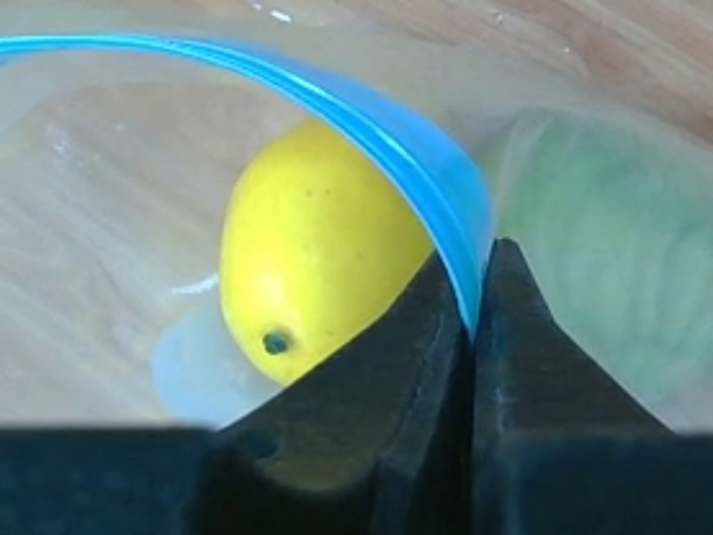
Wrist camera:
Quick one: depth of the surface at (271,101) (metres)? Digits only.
0.400
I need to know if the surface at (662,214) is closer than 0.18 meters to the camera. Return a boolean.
False
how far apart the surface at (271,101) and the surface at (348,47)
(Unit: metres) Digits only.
0.037
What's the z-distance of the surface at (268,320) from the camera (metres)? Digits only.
0.276
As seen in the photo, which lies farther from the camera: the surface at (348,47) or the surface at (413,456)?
surface at (348,47)
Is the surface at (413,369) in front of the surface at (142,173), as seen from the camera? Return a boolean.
True
